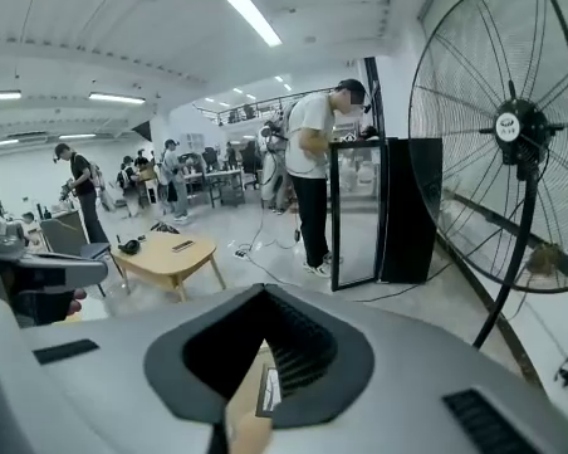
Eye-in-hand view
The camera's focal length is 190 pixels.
depth at point (x=323, y=244):
1.63 m.
point (x=328, y=118)-point (x=143, y=82) closer to camera:
Point (x=328, y=118).
measured depth of point (x=132, y=279):
1.62 m.
point (x=165, y=47) z distance from camera:
1.80 m.
point (x=221, y=176) z-depth:
4.33 m.
point (x=317, y=147) distance from viewpoint:
1.11 m.
